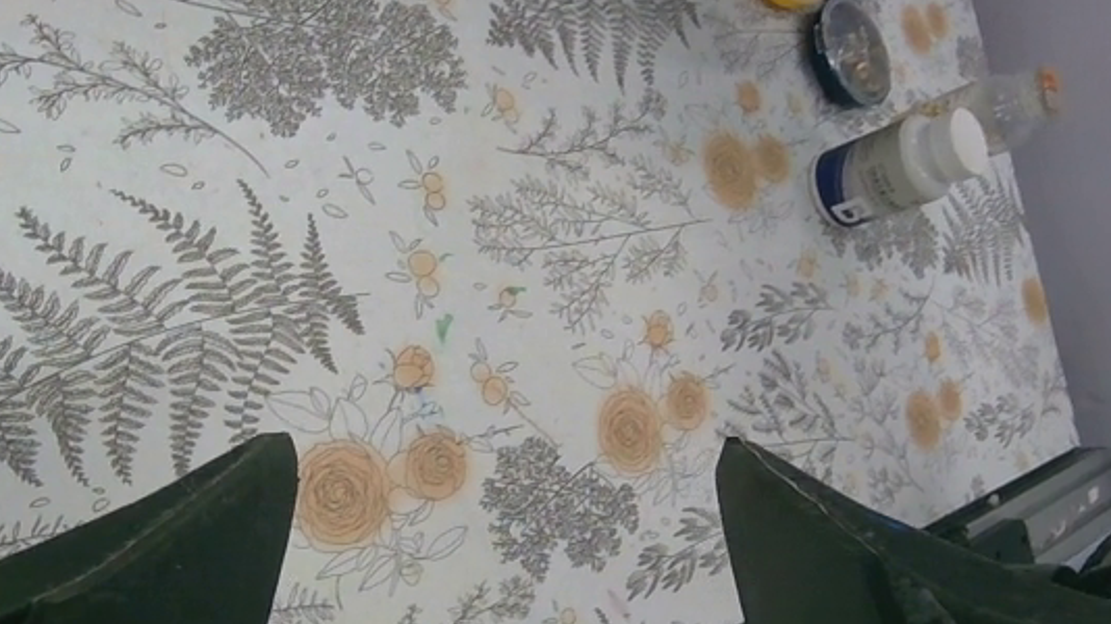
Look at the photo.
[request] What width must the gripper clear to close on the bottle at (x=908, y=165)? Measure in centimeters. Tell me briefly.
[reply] 4.7 cm or so.
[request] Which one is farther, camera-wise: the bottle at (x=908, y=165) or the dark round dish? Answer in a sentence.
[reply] I'd go with the dark round dish.
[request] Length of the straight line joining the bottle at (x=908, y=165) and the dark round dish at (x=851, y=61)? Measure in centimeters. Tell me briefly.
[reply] Close to 11.6 cm.
